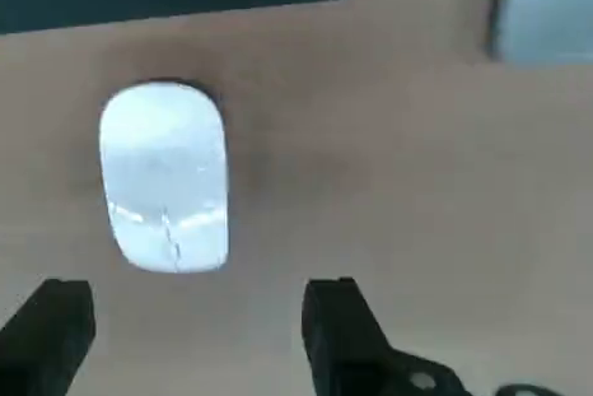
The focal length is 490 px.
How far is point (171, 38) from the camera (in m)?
0.21
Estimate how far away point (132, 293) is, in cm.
28.8
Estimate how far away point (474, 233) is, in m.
0.26
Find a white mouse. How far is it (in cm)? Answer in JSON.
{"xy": [166, 177], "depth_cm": 22.1}
